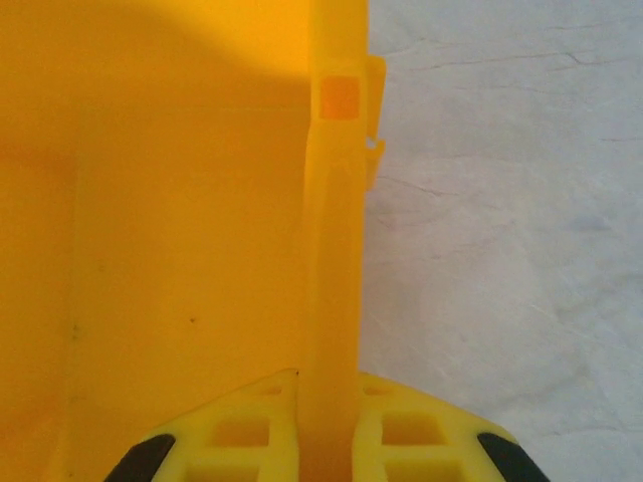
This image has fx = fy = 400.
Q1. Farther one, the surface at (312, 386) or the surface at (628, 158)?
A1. The surface at (628, 158)

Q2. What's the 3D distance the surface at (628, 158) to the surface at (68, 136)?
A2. 206mm

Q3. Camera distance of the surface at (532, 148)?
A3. 144mm

